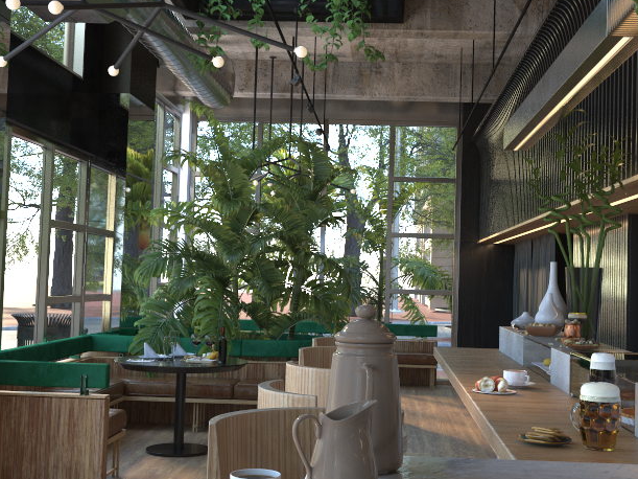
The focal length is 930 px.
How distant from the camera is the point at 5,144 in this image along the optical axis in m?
7.45

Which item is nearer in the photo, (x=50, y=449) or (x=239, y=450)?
(x=239, y=450)

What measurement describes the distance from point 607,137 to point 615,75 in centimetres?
39

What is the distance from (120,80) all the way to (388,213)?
16.8ft

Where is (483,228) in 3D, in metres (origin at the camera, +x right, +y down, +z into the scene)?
(2.26, -0.15, 12.60)

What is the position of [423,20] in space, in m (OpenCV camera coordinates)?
(1.05, -2.20, 9.27)

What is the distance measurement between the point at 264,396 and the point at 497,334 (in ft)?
34.4

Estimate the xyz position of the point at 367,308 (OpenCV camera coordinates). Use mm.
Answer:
(69, 98, 1328)

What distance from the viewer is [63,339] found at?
853cm

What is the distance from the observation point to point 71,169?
29.9 feet

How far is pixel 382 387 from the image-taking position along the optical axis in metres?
1.29

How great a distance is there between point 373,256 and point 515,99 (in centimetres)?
444

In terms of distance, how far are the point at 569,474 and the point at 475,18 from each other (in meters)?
8.40

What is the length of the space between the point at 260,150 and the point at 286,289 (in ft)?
6.31

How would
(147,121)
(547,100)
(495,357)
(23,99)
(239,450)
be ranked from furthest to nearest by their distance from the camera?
(147,121)
(23,99)
(495,357)
(547,100)
(239,450)

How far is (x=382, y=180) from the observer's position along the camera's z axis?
13480mm

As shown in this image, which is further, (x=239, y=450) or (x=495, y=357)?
(x=495, y=357)

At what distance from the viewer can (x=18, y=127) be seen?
763cm

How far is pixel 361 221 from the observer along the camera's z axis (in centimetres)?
1347

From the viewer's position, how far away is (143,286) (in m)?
10.2

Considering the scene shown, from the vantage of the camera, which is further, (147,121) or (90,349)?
(147,121)

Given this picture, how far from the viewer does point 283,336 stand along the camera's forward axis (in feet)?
33.7

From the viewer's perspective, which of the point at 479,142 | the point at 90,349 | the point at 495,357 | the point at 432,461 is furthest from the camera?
the point at 479,142
